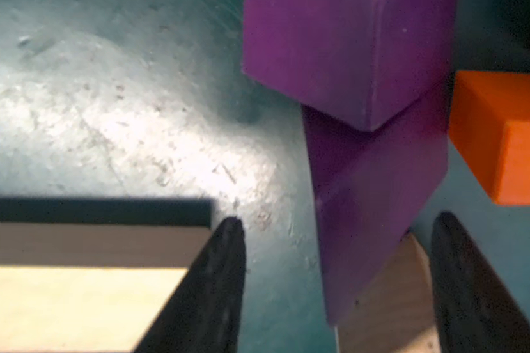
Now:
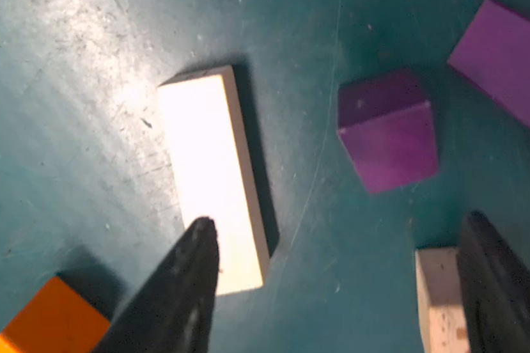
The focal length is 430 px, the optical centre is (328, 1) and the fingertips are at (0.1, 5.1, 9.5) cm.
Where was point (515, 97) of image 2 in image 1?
[322, 90]
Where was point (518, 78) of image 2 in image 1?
[317, 61]
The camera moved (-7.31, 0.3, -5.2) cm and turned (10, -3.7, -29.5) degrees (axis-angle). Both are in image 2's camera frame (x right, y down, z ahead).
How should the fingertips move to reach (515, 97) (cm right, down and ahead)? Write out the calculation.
Match in image 1: (322, 90)
Lens distortion: small
With the camera's turn undone = (322, 90) rotated by (-10, 3.7, 29.5) degrees = (284, 160)
Parallax in x = 284 - 515 = -231 px
Pixels from centre = 284 - 328 = -44 px
Depth = (focal length * move right - pixels from centre * move ahead) / parallax = (430 * (-7.31) - (-44) * (-5.2)) / (-231) = (-3143.3 - 228.8) / (-231) = -3372.1 / (-231) = 14.6 cm
Right of the camera: about 6.4 cm
Down from the camera: about 3.1 cm
Offset = (right, down, depth) - fingertips = (6.4, 3.1, 14.6) - (0.1, 5.1, 9.5) = (6.3, -2.0, 5.1) cm
Would the fingertips close on that exact spot? no
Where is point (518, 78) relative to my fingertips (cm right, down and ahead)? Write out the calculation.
Match in image 1: (317, 61)
Lens distortion: small
With the camera's turn undone = (317, 61) rotated by (-10, 3.7, 29.5) degrees = (295, 130)
Parallax in x = 295 - 518 = -223 px
Pixels from centre = 295 - 328 = -33 px
Depth = (focal length * move right - pixels from centre * move ahead) / parallax = (430 * (-7.31) - (-33) * (-5.2)) / (-223) = (-3143.3 - 171.6) / (-223) = -3314.9 / (-223) = 14.9 cm
Right of the camera: about 6.5 cm
Down from the camera: about 2.5 cm
Offset = (right, down, depth) - fingertips = (6.5, 2.5, 14.9) - (0.1, 5.1, 9.5) = (6.4, -2.6, 5.4) cm
Would the fingertips close on that exact spot? no
